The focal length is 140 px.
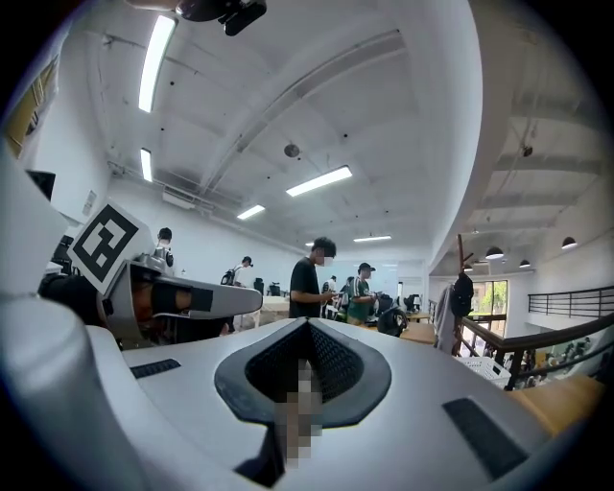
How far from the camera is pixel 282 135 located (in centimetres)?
209.1

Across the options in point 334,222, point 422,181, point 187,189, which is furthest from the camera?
point 334,222

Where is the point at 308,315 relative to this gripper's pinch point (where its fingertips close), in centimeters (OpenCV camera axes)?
(0.2, 59.4, 115.7)

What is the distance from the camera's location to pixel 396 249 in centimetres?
490.7

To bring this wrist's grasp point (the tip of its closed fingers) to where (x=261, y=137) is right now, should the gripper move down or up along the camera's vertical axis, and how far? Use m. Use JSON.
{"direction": "up", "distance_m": 1.949}

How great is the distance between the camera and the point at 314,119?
5.909 feet

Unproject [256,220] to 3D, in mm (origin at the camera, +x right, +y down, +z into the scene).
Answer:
(-1903, -921, 5032)

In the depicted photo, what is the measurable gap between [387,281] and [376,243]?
4.970 feet

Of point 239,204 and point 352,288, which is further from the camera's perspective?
point 239,204

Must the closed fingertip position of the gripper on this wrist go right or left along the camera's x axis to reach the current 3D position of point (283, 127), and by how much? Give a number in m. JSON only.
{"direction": "left", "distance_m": 0.407}

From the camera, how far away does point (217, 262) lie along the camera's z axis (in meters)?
4.011

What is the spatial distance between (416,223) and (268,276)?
232.48 inches

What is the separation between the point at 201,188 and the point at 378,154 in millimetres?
4362

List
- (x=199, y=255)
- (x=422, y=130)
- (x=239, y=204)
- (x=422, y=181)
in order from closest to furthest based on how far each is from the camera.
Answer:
(x=422, y=130) < (x=422, y=181) < (x=199, y=255) < (x=239, y=204)

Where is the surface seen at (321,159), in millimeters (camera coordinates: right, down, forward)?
(255, -1701, 2609)

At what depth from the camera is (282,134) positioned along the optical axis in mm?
2069

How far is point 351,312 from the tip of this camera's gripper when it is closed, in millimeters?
2342

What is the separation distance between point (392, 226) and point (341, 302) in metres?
4.011

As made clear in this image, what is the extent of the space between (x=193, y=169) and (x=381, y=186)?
4.595m

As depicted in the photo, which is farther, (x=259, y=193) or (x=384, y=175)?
(x=259, y=193)

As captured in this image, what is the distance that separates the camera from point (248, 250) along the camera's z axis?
16.070 ft

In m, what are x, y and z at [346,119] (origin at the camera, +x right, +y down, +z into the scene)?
(0.576, -1.923, 1.750)

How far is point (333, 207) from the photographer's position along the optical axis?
4298 mm

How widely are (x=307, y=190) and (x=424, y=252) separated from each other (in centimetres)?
480.5

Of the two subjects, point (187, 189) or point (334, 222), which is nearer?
point (187, 189)

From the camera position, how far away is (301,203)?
13.904ft

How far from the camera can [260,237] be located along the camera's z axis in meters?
5.178
